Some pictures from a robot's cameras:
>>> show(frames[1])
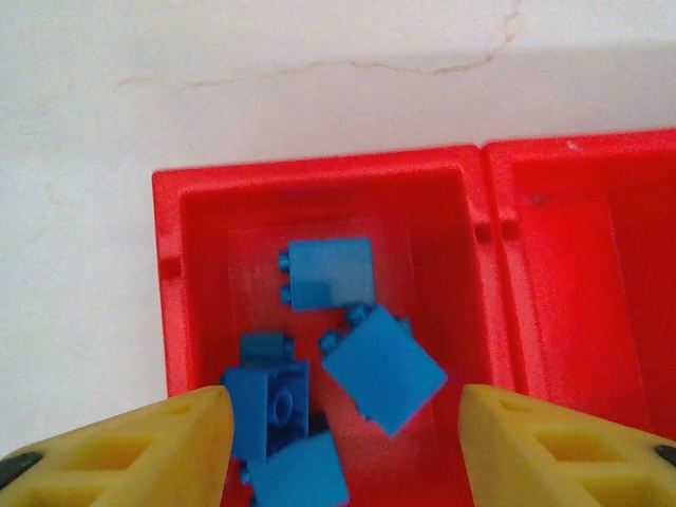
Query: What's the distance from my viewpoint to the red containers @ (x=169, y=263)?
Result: about 13.9 cm
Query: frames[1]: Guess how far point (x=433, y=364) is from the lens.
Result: about 15.7 cm
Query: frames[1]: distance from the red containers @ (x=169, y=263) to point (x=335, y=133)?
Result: about 12.7 cm
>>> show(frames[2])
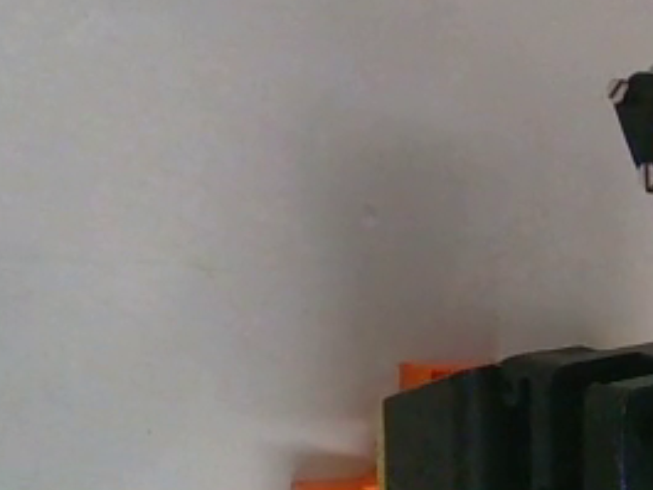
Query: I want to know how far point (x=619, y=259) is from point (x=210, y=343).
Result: about 13.1 cm
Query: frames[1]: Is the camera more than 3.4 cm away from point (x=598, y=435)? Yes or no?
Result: yes
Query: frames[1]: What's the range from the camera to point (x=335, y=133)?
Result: about 23.0 cm
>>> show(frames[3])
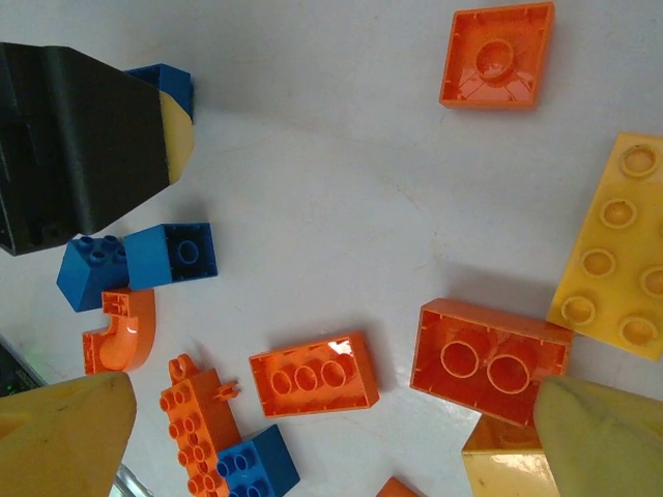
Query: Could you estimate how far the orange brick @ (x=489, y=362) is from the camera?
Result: about 13.5 cm
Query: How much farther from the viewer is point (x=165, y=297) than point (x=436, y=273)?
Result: about 10.1 cm
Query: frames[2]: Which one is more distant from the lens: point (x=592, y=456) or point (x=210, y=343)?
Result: point (x=210, y=343)
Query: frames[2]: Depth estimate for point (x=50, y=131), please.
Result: about 24.4 cm
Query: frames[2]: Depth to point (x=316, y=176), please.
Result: about 26.6 cm
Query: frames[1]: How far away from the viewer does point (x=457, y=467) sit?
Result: about 18.9 cm
